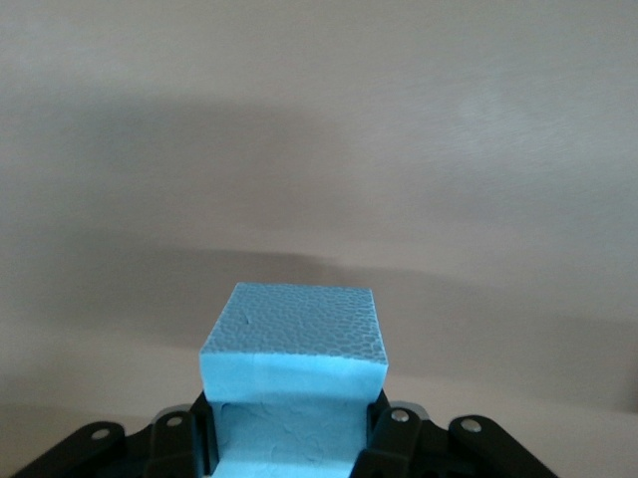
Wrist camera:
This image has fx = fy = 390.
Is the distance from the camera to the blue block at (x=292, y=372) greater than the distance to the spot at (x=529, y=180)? No.
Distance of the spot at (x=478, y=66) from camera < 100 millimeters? No.
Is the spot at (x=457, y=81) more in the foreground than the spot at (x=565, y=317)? Yes.
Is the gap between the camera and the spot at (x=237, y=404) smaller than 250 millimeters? Yes.
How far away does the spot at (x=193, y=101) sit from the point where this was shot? ~201 millimeters.
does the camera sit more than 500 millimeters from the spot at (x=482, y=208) No.
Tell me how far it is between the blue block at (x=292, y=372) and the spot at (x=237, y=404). ~22 millimeters.
